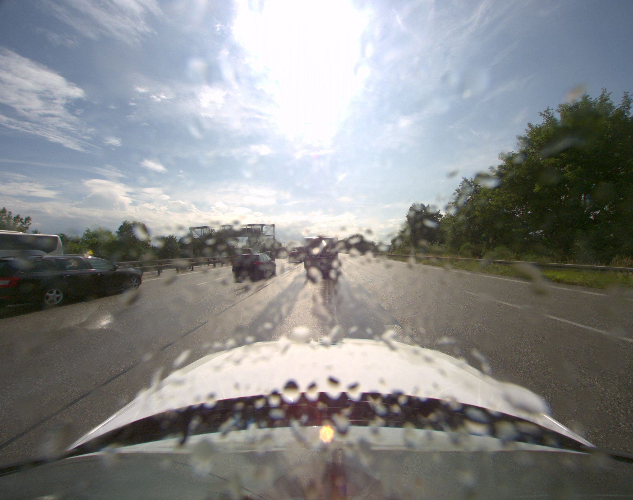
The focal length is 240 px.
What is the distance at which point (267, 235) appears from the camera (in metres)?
56.4

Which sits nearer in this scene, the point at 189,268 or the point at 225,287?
the point at 225,287

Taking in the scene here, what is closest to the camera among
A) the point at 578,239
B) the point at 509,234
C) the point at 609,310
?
the point at 609,310

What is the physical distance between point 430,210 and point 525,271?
87.7 ft

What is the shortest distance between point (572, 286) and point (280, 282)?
11935 mm

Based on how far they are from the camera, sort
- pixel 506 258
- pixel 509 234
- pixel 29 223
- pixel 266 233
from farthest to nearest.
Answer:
1. pixel 266 233
2. pixel 29 223
3. pixel 509 234
4. pixel 506 258

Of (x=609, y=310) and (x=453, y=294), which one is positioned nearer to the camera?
(x=609, y=310)

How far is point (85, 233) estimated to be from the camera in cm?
4936

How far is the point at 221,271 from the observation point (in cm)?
1788

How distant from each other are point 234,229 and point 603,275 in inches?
2292

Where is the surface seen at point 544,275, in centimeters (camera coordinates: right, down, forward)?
(1024, 122, 1086)

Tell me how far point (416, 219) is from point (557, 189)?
22.9 m

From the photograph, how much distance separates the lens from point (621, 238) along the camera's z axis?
34.7 feet

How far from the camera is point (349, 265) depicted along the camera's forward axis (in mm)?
23600

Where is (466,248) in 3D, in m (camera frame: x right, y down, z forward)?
(13.43, -0.01, 21.92)

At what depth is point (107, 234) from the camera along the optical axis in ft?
164

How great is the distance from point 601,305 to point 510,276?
7.28 meters

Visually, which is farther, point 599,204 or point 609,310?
point 599,204

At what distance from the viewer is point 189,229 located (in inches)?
2228

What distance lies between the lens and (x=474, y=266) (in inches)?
654

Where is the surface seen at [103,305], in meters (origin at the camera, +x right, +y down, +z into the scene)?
(-6.37, 1.64, 6.95)

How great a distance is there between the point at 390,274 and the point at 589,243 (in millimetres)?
10058

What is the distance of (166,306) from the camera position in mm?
6636
